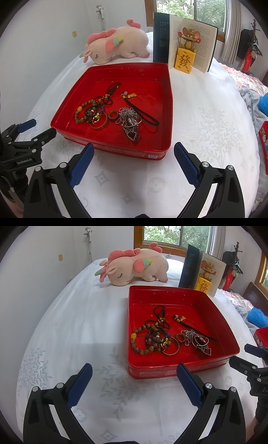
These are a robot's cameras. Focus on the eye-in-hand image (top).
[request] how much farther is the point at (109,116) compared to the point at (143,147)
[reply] 4.6 cm.
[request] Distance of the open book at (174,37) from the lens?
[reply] 24.7 cm.
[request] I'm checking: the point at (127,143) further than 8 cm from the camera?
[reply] Yes.
